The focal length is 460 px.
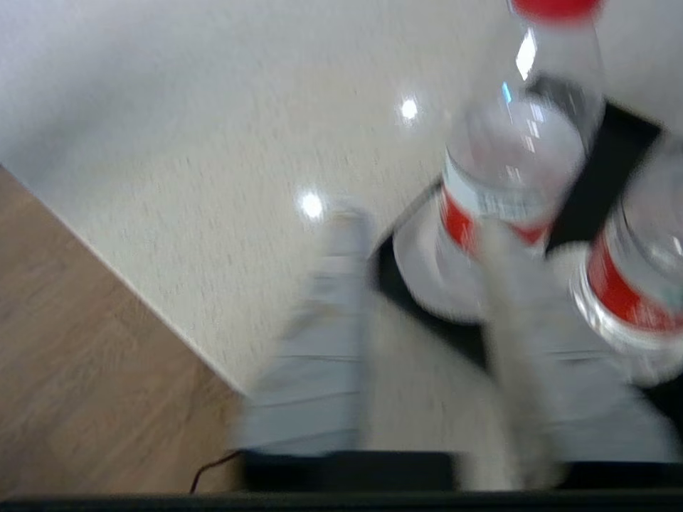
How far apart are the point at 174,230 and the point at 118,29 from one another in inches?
9.68

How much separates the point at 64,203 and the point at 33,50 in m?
0.191

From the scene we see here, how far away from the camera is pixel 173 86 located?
1.324 ft

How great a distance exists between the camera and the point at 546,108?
6.20 inches

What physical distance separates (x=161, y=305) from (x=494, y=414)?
21.7 cm

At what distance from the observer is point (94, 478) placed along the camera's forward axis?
3.362ft

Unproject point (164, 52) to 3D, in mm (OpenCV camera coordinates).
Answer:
(-158, -182, 426)

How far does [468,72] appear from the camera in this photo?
36.6 cm

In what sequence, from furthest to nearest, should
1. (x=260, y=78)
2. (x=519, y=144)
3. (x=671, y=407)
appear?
(x=260, y=78), (x=671, y=407), (x=519, y=144)

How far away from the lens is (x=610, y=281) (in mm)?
181

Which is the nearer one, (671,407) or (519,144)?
(519,144)

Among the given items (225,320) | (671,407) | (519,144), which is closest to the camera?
(519,144)

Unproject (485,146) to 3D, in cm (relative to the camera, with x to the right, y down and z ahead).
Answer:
(5.7, -4.3, 17.5)

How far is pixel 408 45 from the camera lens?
39.1cm

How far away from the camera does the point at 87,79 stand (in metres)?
0.421

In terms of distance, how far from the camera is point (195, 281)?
1.024 feet

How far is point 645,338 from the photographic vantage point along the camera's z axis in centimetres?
19.6

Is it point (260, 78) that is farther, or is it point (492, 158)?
point (260, 78)

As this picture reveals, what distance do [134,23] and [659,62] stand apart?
468 millimetres

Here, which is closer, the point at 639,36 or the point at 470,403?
the point at 470,403

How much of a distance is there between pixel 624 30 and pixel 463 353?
0.319 meters

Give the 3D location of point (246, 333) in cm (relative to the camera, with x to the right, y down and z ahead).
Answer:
(-5.8, 4.8, 29.0)

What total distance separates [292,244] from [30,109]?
10.83 inches
